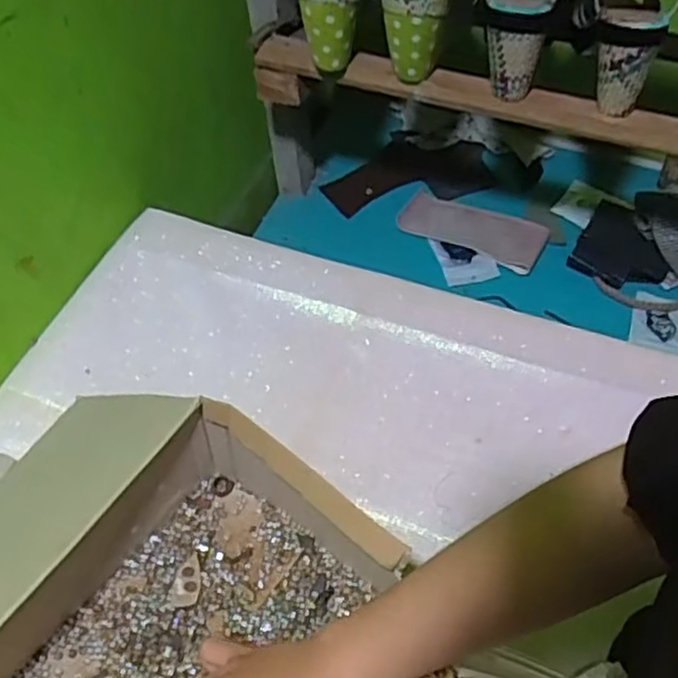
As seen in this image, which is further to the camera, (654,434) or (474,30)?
(474,30)

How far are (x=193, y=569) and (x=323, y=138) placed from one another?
64.4cm

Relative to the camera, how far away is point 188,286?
704 millimetres

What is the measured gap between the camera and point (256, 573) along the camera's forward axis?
0.517 meters

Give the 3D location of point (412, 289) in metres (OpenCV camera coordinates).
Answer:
(0.071, -0.046, 0.684)

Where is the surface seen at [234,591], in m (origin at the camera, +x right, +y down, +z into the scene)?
(-0.075, 0.183, 0.508)

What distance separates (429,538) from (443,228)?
0.482 m

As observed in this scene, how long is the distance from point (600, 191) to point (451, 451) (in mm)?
541

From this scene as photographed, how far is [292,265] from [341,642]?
40.4 cm

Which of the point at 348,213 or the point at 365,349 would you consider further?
the point at 348,213

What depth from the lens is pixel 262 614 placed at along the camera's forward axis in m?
0.496

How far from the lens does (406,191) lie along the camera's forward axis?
0.946 m

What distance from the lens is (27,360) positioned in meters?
0.644

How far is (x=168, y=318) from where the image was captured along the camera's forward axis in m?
0.682

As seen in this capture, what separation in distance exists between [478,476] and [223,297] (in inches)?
11.67

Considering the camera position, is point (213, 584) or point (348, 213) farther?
point (348, 213)

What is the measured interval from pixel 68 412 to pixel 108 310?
0.113m

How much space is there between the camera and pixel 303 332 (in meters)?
0.661

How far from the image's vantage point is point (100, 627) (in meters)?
0.501

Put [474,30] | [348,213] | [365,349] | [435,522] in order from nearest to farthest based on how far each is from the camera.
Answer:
[435,522], [365,349], [474,30], [348,213]

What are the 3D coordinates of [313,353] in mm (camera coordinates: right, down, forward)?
(-23, 14, 647)

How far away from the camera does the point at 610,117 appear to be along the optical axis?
0.653m

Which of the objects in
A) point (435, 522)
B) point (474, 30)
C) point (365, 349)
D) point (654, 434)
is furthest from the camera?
point (474, 30)
